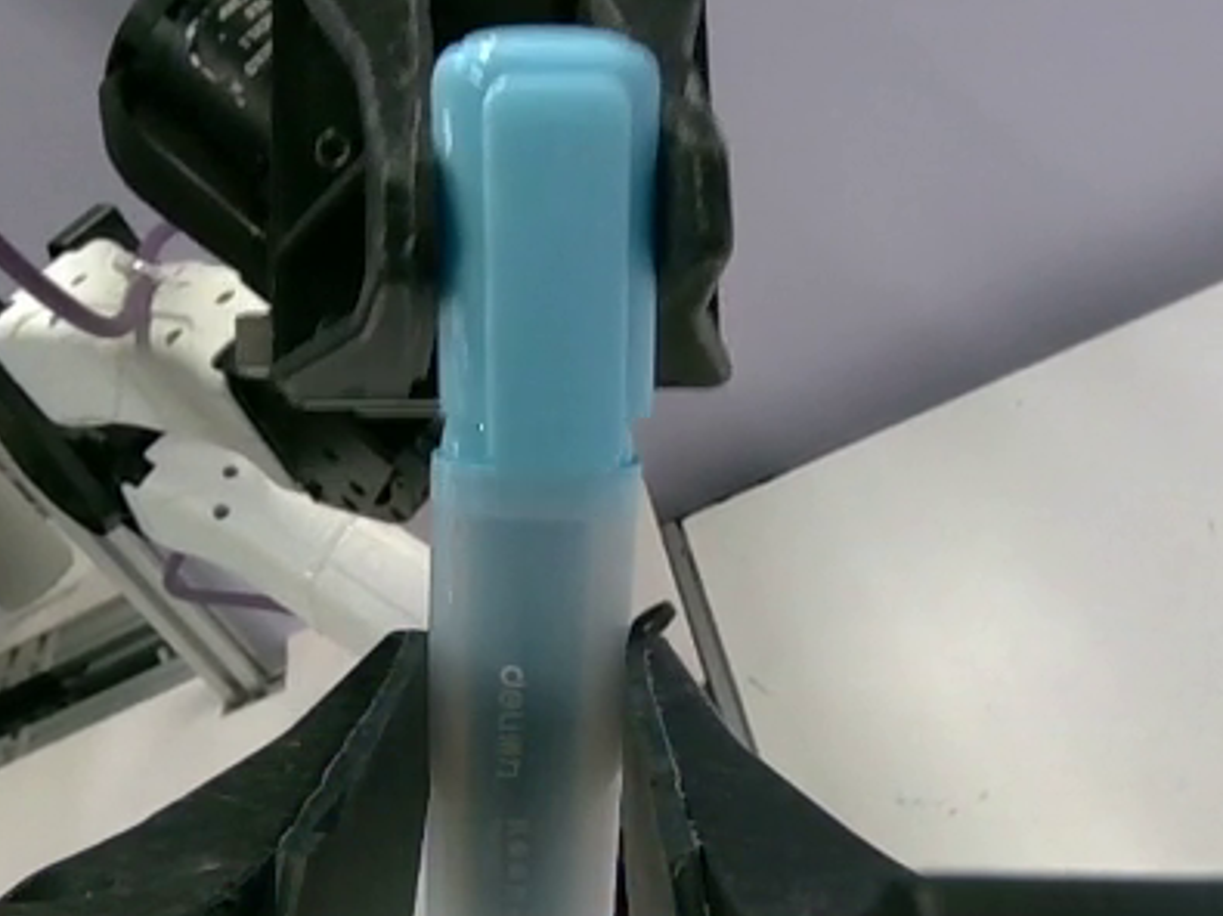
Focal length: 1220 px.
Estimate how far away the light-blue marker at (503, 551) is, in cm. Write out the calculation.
Physical span ≈ 2.2 cm
Opposite edges: (432, 551), (633, 553)
Span in pixels = √((633 − 432)² + (553 − 551)²) = 201 px
Distance = focal length × physical span / span in pixels = 1220 × 2.2 / 201 = 13.4 cm
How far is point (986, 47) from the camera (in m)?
0.666
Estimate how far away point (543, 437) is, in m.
0.129
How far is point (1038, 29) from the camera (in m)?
0.663
